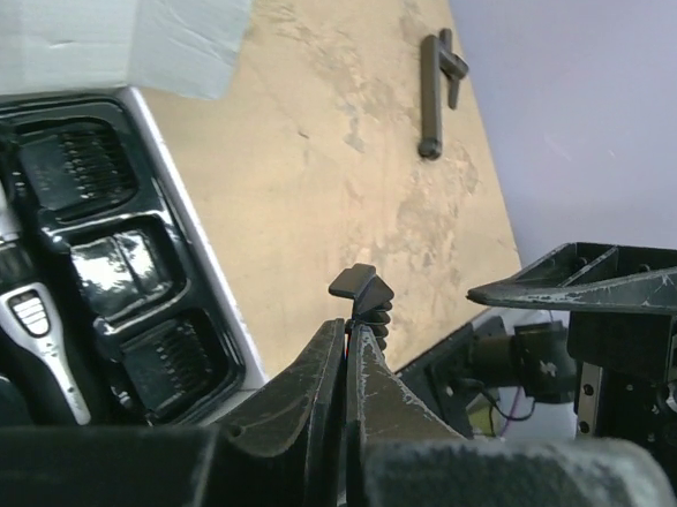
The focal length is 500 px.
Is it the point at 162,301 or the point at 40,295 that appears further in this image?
the point at 162,301

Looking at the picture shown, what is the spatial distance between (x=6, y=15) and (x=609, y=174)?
751 mm

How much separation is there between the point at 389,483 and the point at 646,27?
826 millimetres

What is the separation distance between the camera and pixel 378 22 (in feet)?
2.06

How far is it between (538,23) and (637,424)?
0.70 m

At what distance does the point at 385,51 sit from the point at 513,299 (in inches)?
20.22

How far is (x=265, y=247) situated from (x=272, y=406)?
0.34m

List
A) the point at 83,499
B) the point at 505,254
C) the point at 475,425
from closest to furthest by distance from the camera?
the point at 83,499, the point at 475,425, the point at 505,254

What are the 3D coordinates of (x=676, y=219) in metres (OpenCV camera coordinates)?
(0.491, -0.049, 0.680)

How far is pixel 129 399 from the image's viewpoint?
0.906ft

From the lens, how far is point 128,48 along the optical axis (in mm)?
275

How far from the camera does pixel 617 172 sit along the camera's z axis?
0.72 metres

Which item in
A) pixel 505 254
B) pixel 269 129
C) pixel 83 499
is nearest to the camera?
pixel 83 499

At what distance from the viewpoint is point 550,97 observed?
29.77 inches

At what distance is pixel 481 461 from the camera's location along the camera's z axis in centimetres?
3.1

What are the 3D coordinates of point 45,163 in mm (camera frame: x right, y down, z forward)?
(-151, -47, 266)

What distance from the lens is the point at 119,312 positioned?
0.902 feet

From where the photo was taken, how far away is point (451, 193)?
0.68 m

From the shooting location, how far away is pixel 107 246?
27.8 cm

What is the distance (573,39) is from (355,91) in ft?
1.30

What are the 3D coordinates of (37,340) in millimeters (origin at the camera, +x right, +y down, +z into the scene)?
(-143, 42, 246)

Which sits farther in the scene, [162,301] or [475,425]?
[475,425]

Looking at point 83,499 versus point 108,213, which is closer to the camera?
point 83,499
